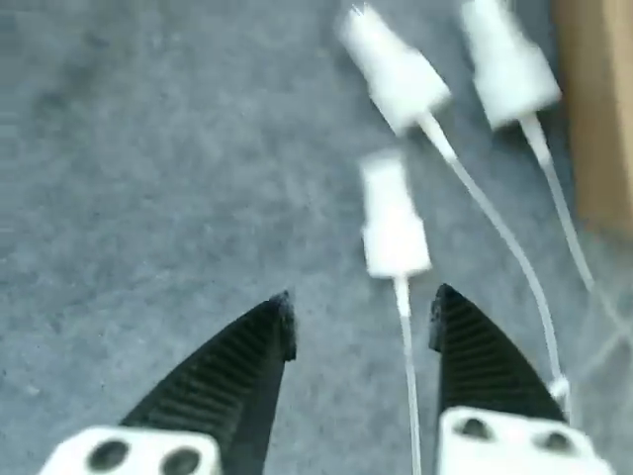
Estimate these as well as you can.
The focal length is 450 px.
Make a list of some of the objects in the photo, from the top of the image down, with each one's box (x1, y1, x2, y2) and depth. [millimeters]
- brown cardboard box: [553, 0, 633, 236]; 116 mm
- white cable connector: [462, 0, 633, 344]; 138 mm
- white cable connector: [340, 5, 450, 136]; 143 mm
- white cable connector: [361, 150, 431, 475]; 154 mm

